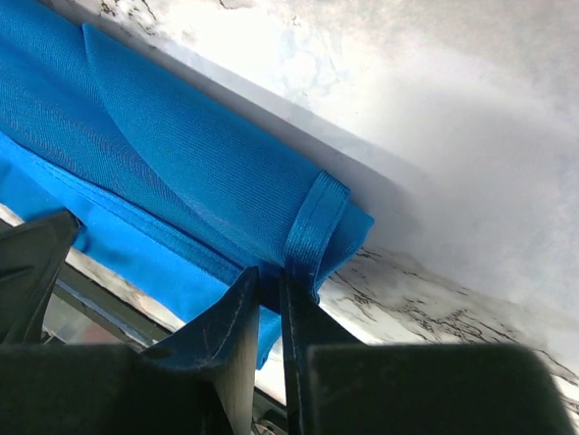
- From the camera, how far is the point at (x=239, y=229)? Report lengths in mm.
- ~120 millimetres
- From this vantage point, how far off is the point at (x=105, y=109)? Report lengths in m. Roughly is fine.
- ~0.13 metres
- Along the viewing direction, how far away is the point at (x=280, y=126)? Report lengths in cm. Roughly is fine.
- ~11 centimetres
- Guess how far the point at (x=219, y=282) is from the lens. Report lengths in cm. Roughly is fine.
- ~18 centimetres
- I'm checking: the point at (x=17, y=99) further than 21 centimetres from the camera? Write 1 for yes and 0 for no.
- 0
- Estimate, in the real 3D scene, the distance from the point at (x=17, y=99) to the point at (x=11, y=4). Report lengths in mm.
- ~32 millimetres
